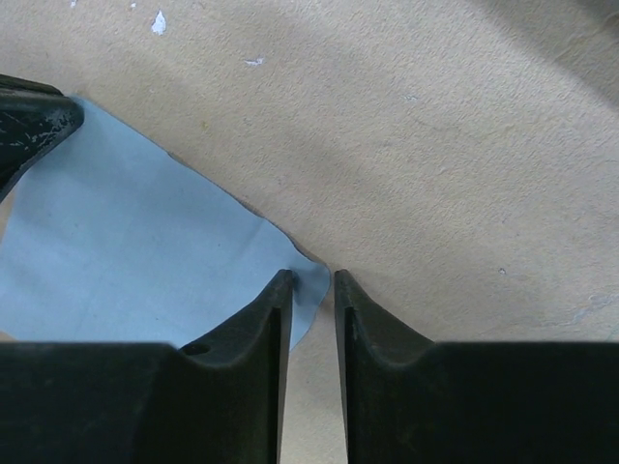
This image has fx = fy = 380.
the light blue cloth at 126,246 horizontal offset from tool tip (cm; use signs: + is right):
-8.2
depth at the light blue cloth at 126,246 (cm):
16.6
